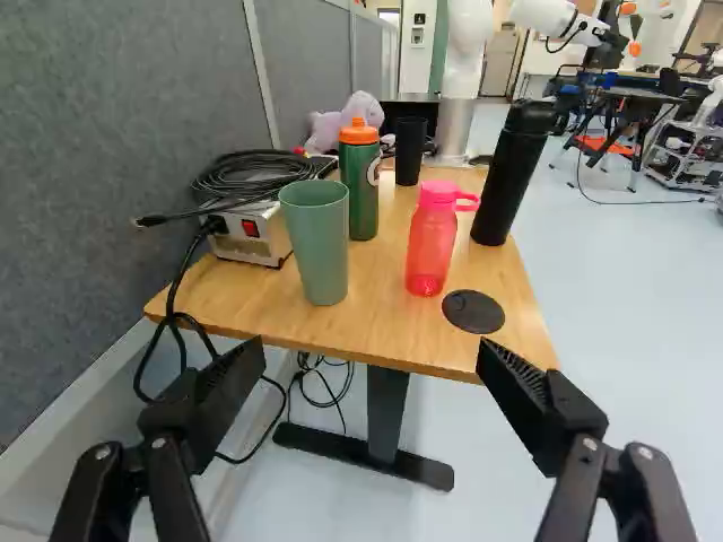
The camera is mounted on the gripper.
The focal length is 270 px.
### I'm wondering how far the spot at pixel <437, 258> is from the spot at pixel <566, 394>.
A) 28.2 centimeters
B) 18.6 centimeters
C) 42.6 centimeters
A)

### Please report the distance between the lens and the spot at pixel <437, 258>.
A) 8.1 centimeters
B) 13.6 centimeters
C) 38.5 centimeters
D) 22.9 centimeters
C)

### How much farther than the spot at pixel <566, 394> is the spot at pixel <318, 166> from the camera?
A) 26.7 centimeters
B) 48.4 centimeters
B)

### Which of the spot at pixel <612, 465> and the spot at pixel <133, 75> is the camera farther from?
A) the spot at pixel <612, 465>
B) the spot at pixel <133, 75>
B)

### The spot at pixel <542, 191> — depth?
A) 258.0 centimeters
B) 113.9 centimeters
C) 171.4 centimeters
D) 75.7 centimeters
A)

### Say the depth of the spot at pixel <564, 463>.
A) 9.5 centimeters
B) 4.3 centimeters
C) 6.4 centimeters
A)

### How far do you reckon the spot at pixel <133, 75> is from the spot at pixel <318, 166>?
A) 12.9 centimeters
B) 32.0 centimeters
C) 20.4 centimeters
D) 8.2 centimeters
B)

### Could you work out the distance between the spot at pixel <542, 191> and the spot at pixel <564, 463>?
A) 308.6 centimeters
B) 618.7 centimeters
A)

